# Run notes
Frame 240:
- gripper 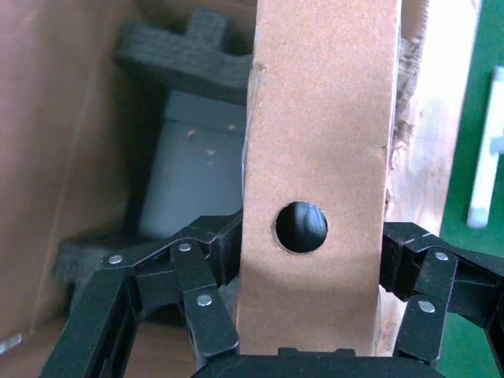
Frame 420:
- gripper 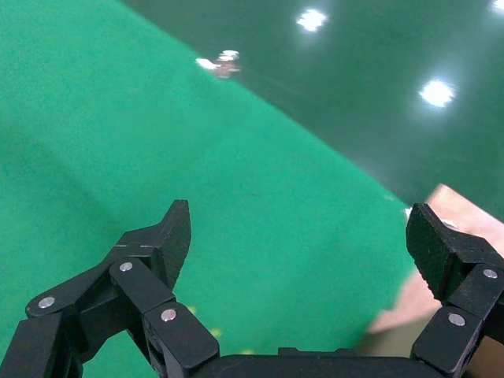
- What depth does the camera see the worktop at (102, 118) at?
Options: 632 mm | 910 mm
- 632 mm
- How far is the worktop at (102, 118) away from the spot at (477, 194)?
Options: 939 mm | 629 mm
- 629 mm
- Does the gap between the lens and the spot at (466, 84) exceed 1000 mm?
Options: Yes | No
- No
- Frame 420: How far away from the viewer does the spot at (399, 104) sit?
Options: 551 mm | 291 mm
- 551 mm
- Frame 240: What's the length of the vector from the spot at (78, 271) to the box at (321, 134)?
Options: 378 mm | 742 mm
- 378 mm
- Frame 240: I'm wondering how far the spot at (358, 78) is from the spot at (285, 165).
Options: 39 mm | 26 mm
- 39 mm
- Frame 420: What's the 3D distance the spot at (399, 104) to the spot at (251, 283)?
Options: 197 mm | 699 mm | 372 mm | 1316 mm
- 372 mm
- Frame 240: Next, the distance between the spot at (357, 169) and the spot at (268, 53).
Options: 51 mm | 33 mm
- 51 mm
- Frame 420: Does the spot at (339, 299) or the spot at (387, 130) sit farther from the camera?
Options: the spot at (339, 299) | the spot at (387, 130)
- the spot at (387, 130)
